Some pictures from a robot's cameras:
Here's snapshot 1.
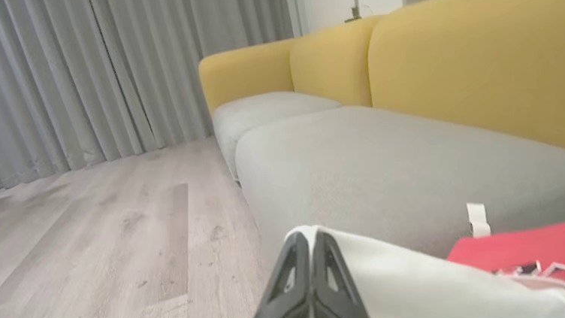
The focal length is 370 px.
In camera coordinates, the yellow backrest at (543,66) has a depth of 740 millimeters.
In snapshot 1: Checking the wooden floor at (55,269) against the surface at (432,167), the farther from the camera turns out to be the wooden floor at (55,269).
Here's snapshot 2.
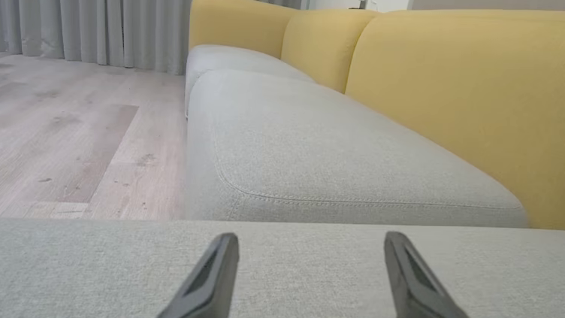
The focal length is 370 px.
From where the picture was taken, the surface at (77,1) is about 3093 millimeters away.
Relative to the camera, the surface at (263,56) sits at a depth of 2273 millimeters.
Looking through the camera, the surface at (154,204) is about 1088 millimeters away.
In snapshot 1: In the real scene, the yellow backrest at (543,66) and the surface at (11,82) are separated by 3546 millimeters, point to point.
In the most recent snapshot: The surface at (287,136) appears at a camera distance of 638 millimeters.
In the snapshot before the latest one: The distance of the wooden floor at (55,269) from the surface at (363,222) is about 1385 millimeters.
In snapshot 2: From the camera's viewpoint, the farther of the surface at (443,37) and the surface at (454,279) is the surface at (443,37).
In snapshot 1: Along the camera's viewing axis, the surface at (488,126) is 914 millimeters out.
